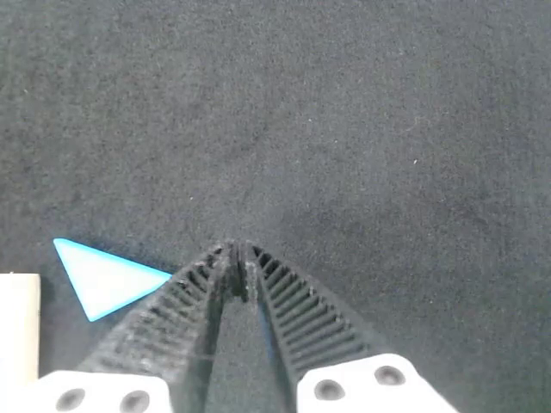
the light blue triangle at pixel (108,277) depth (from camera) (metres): 0.15
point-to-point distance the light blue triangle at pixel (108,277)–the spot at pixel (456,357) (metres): 0.14
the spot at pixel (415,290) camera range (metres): 0.16
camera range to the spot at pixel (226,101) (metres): 0.16
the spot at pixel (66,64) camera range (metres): 0.16
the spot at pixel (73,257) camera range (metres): 0.15
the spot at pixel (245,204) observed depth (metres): 0.16
